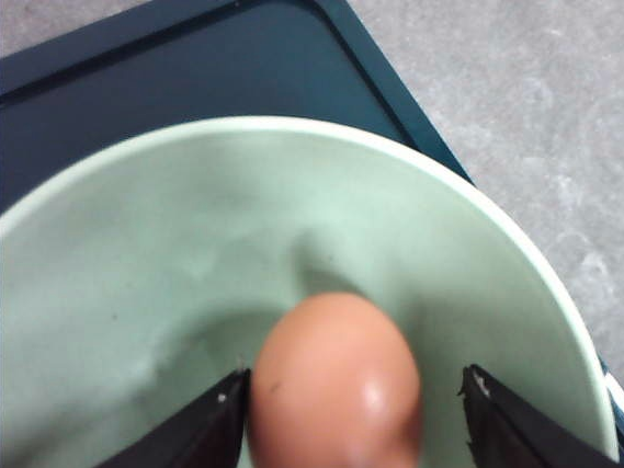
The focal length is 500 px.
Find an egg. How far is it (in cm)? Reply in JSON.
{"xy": [333, 422], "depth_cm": 10.5}
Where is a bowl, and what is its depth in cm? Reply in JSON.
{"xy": [154, 262], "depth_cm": 12.4}
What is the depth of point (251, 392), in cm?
11.8
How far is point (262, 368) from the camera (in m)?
0.117
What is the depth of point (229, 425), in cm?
10.7
